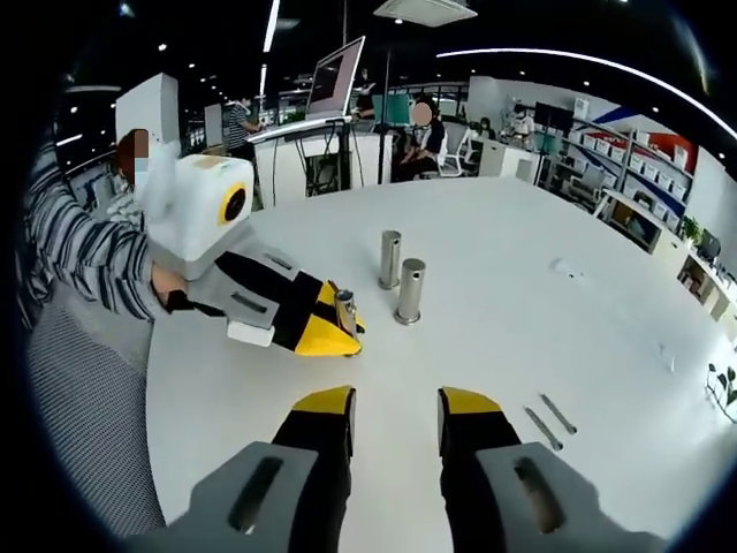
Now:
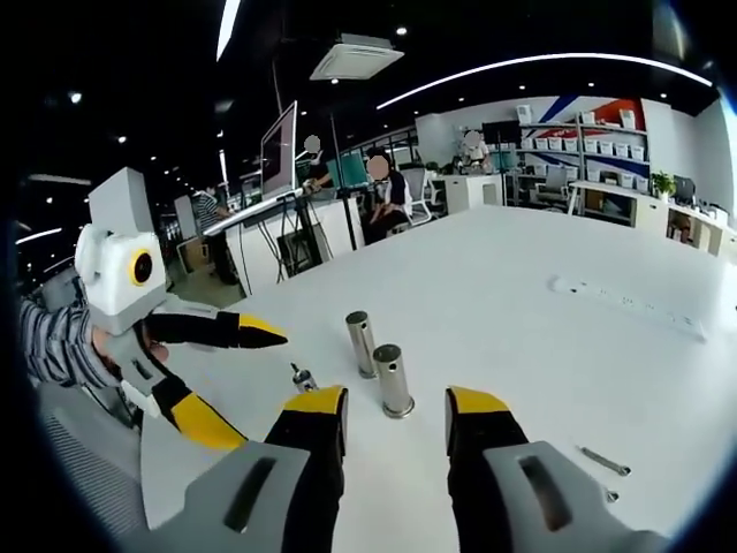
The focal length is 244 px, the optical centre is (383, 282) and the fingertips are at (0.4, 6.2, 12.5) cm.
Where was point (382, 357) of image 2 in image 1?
[411, 266]
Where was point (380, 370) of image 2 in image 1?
[404, 277]
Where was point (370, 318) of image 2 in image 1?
[401, 238]
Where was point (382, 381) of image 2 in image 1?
[403, 287]
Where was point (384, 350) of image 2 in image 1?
[411, 262]
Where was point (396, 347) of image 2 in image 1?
[421, 262]
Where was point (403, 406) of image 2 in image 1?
[411, 316]
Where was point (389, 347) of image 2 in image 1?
[416, 261]
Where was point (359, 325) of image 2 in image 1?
[392, 241]
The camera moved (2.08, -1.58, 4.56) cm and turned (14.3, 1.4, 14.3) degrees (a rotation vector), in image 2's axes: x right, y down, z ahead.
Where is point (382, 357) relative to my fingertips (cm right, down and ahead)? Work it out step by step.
Match in image 1: (411, 266)
Lens distortion: too large to triangulate
Depth ≈ 15.6 cm
Right of the camera ≈ 0.0 cm
Down from the camera ≈ 5.0 cm
From the fingertips = (right, down, depth) - fingertips = (0.0, 5.0, 15.6) - (0.4, 6.2, 12.5) = (-0.4, -1.2, 3.1) cm
Between the fingers? no
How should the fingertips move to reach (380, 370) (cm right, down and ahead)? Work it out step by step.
Match in image 1: (404, 277)
Lens distortion: too large to triangulate
Depth ≈ 15.8 cm
Right of the camera ≈ -0.2 cm
Down from the camera ≈ 6.0 cm
From the fingertips = (right, down, depth) - fingertips = (-0.2, 6.0, 15.8) - (0.4, 6.2, 12.5) = (-0.6, -0.2, 3.3) cm
Between the fingers? no
